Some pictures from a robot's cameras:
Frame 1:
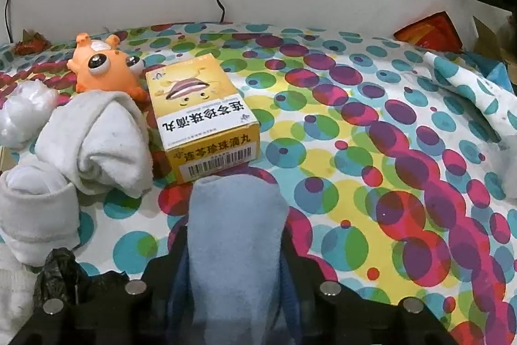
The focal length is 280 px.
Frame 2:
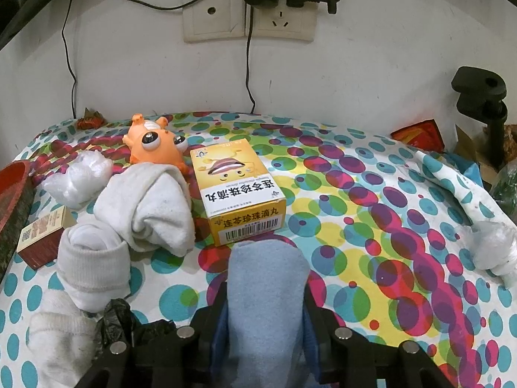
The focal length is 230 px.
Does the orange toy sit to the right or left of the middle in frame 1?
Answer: left
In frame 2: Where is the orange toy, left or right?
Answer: left
